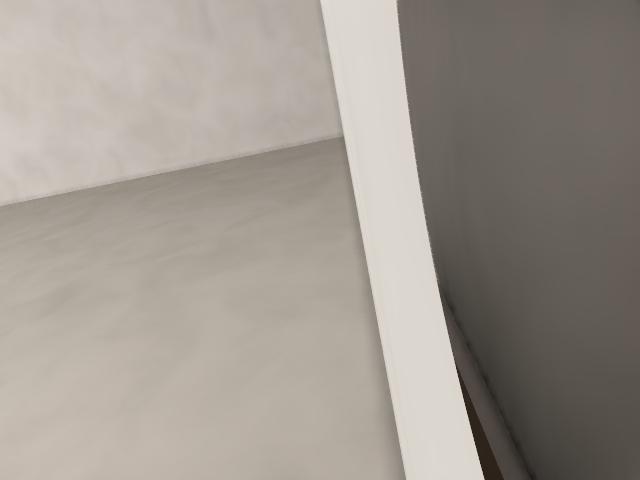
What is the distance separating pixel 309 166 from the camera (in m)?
2.838

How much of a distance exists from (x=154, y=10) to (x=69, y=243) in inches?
81.64

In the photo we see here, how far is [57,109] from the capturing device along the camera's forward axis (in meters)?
3.544

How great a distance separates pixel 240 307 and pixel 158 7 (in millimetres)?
3010

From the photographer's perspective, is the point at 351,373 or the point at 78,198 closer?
the point at 351,373

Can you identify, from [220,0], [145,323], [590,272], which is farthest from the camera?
[220,0]

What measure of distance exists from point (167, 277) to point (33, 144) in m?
3.080

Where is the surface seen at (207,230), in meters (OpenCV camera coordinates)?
(-0.584, -0.049, 2.049)

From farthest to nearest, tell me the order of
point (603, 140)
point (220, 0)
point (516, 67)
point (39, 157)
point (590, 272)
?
point (39, 157) → point (220, 0) → point (516, 67) → point (590, 272) → point (603, 140)

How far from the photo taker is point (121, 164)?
3.745 meters

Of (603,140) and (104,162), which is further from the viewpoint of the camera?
(104,162)

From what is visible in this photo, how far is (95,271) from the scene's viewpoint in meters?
1.851

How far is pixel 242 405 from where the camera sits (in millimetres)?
914

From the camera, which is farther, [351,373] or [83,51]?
[83,51]

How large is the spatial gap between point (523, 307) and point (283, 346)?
681 millimetres

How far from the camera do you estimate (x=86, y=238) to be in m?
2.358

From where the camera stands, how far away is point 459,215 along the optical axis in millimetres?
803

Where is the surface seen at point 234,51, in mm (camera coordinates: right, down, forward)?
(-718, -1583, 3313)

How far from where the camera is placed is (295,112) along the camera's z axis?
3.511 metres

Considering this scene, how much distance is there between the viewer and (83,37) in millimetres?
3293

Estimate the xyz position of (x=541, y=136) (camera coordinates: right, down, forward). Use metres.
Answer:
(0.232, -0.109, 0.414)

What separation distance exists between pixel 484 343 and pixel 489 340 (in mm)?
43

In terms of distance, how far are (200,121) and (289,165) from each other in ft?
3.733
